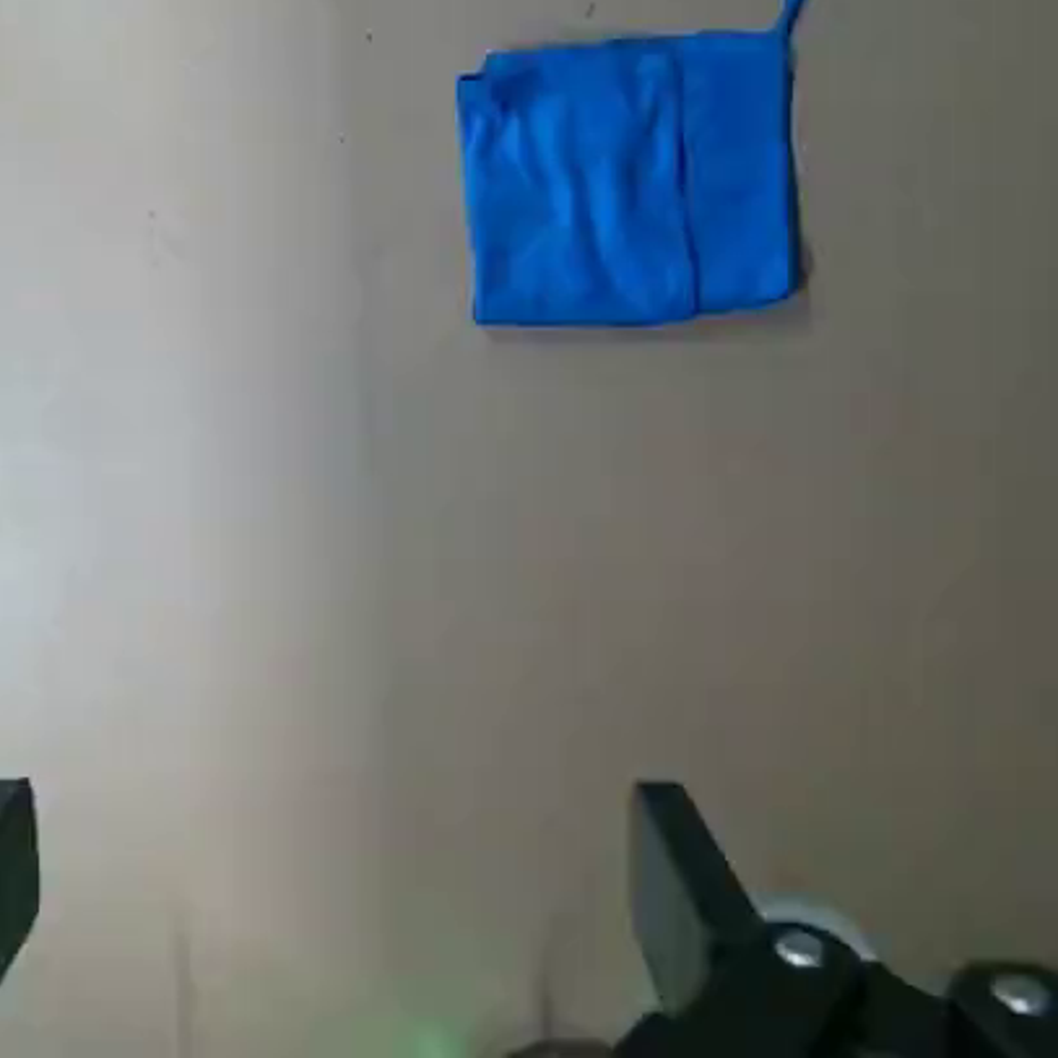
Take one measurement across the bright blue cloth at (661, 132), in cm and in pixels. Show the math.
Physical size: about 17.1 cm
Edges: (461, 132), (788, 132)
Size in the image = 788 - 461 = 327 px
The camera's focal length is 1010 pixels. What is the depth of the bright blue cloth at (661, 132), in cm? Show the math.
Depth = focal length * physical size / size in the image = 1010 * 17.1 / 327 = 52.8 cm
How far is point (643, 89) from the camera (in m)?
0.523
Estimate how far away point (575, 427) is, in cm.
56.8
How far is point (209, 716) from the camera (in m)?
0.624
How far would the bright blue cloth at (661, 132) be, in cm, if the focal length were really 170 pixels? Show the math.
Depth = focal length * physical size / size in the image = 170 * 17.1 / 327 = 8.9 cm
